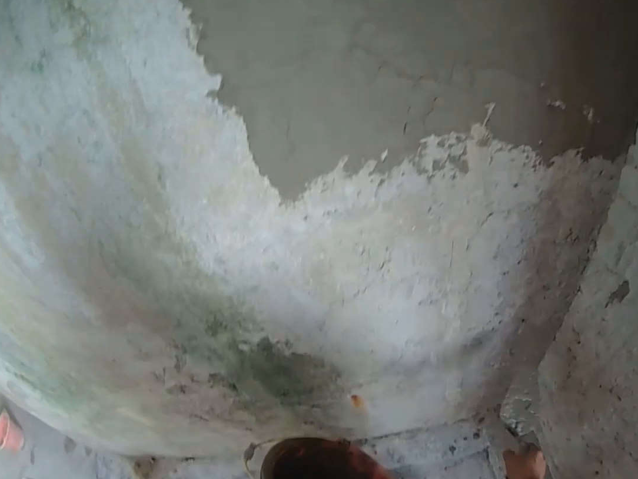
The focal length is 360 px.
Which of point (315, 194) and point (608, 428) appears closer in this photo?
point (315, 194)

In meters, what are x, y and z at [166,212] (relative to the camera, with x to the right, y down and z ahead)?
(-0.229, -0.044, 0.510)

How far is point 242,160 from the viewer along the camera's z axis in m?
0.462

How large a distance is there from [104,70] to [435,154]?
0.451 metres

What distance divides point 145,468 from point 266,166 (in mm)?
1601

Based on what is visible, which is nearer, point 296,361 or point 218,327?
point 218,327

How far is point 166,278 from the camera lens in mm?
596

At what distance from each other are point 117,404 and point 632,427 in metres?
1.409

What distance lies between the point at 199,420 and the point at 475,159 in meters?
1.081

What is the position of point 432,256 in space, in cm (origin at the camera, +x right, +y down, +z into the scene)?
(19.1, 2.8, 59.2)

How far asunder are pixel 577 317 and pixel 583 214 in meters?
0.327

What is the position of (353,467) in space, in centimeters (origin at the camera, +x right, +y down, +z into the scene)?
(5.8, 49.2, 67.6)

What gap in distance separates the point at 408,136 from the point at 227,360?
60.8 cm

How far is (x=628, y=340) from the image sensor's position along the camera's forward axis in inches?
19.65

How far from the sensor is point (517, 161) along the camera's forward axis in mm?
468

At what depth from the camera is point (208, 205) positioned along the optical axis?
1.661 feet

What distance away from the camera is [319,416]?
3.406ft

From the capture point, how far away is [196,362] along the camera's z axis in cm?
77.3

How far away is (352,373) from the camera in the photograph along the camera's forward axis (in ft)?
2.769

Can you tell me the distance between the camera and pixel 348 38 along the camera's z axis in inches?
14.15
